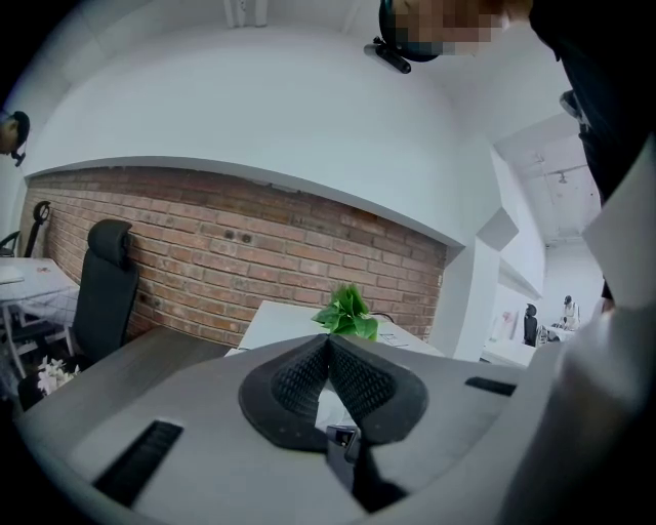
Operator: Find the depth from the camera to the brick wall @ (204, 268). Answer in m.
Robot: 0.500 m
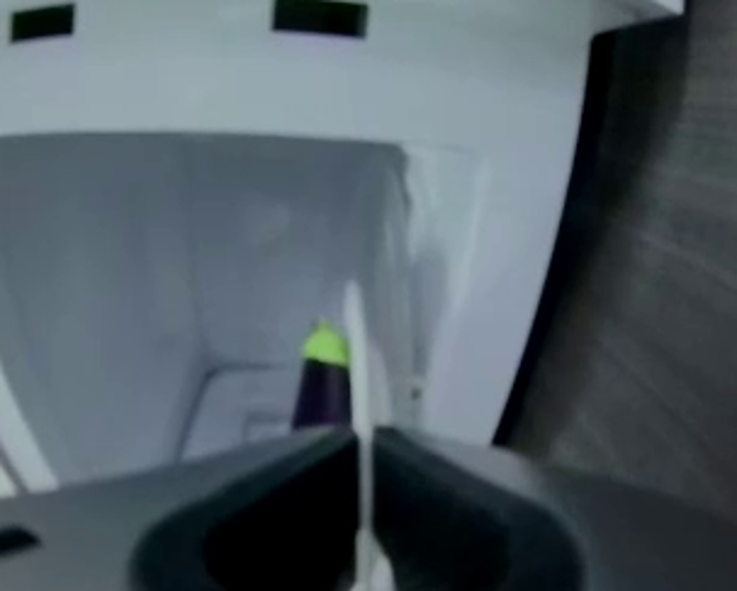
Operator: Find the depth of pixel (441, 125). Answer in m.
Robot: 0.094 m
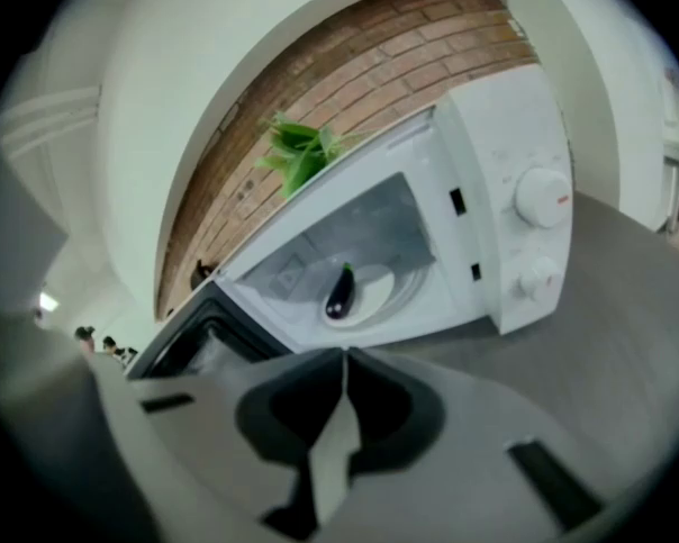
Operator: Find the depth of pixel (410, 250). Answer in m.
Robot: 0.335 m
